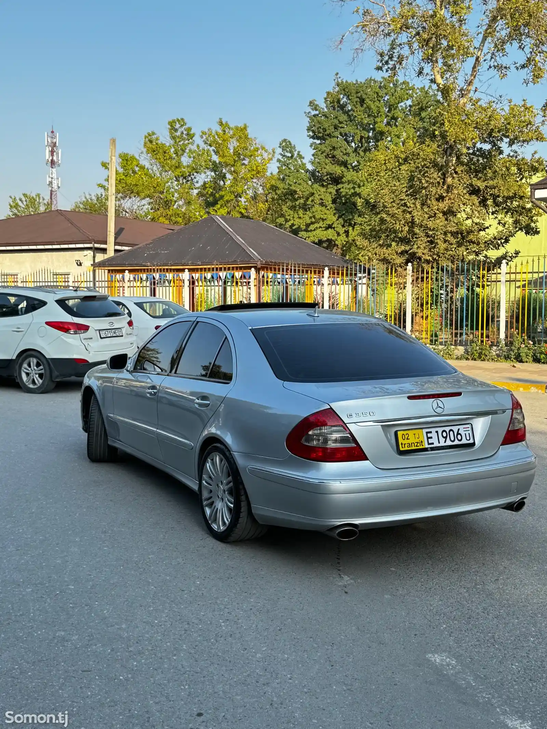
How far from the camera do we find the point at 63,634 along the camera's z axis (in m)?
3.77

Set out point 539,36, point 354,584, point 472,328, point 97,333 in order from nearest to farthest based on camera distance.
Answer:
point 354,584
point 97,333
point 472,328
point 539,36

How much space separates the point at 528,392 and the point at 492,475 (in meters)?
9.59

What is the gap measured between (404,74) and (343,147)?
26646 mm

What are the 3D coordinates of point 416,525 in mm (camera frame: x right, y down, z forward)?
(1002, 1128, 5586)

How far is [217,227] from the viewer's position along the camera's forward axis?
35156 millimetres

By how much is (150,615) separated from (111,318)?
9.59 meters

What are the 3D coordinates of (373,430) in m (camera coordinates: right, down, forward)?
(0.54, 0.36, 4.34)

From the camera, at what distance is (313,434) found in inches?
171

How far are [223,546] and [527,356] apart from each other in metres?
14.1

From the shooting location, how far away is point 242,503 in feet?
15.9

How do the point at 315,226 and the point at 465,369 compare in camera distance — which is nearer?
the point at 465,369

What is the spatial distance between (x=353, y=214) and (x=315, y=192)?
2.90 meters

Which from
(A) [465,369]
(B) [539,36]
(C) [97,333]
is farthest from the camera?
(B) [539,36]

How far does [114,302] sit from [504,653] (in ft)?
46.9

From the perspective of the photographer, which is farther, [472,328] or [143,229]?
[143,229]

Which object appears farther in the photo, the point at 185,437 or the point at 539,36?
the point at 539,36

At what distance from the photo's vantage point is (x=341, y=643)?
368 centimetres

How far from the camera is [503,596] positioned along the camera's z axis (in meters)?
4.25

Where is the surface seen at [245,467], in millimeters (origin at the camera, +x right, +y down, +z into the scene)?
(-165, 610, 4738)

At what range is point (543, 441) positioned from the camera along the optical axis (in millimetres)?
8883

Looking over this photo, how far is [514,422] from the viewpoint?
4.86 meters

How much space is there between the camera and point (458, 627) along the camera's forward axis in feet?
12.7
